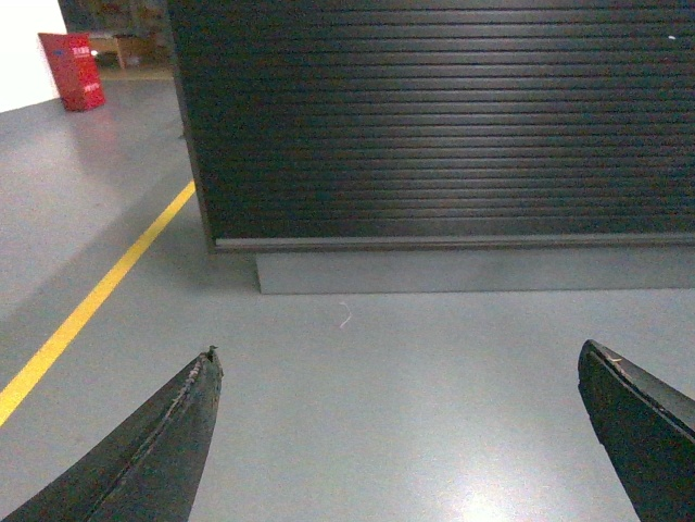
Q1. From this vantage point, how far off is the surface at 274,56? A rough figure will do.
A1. 79 centimeters.

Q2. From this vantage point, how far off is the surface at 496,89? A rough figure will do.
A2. 83 centimeters.

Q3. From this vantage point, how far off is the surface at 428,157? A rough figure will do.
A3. 89 centimeters.

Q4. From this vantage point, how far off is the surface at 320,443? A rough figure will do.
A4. 75 centimeters.

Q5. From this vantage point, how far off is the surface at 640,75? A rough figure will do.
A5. 81 centimeters.

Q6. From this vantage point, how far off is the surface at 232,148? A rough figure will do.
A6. 88 centimeters.

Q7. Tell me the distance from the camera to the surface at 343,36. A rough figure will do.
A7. 78 centimeters.

